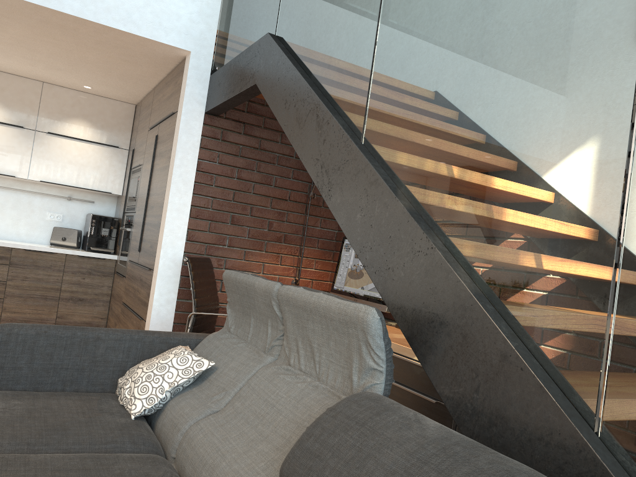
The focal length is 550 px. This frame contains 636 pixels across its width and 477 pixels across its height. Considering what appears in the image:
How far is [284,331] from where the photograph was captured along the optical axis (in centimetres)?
209

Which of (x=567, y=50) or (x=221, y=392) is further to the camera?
(x=221, y=392)

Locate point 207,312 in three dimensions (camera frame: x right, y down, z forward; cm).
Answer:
(-73, 49, 365)

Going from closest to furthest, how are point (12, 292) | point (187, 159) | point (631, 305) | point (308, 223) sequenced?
1. point (631, 305)
2. point (187, 159)
3. point (308, 223)
4. point (12, 292)

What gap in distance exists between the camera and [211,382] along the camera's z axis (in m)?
2.19

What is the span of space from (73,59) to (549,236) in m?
4.27

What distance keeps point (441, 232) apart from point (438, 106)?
399mm

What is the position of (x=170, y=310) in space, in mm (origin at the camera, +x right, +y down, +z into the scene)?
(-1027, 504, 3833)

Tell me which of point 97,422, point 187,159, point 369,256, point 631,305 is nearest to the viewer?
point 631,305

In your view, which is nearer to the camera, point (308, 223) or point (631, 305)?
point (631, 305)

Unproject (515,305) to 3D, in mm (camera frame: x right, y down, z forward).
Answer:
(477, 162, 1328)

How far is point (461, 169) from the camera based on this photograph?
1561 millimetres

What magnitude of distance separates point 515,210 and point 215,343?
1551 millimetres

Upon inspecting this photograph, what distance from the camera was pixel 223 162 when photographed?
398cm

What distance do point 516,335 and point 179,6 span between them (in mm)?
3389

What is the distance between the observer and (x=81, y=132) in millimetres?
5433

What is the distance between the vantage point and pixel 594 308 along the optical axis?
115 cm

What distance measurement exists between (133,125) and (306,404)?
15.5 feet

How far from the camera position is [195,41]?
3848mm

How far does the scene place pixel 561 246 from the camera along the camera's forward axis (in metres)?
1.24

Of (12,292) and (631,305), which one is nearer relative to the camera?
(631,305)

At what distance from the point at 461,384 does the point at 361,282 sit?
7.62 feet

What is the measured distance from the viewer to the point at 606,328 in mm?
1121
